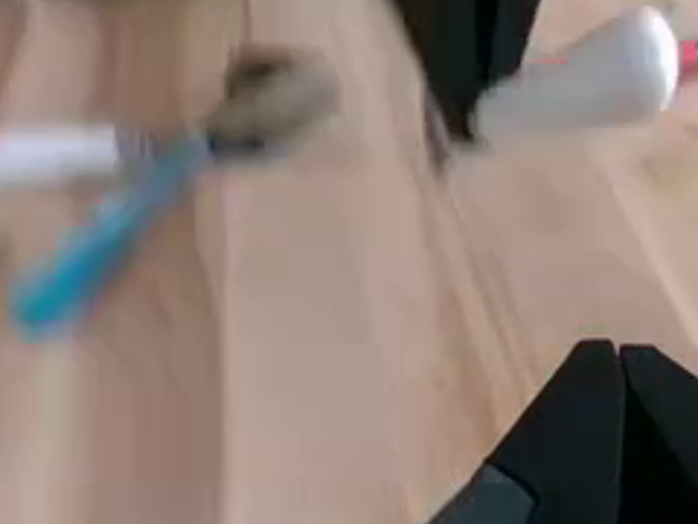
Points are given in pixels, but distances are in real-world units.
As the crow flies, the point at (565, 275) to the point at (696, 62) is 14.9 cm.
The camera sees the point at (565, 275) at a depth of 29.5 cm.
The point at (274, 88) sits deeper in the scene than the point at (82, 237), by 6.1 cm.
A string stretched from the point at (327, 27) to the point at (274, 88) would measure 5.5 cm.
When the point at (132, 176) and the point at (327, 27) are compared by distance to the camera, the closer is the point at (132, 176).
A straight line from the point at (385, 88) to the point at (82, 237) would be 13.2 cm long.
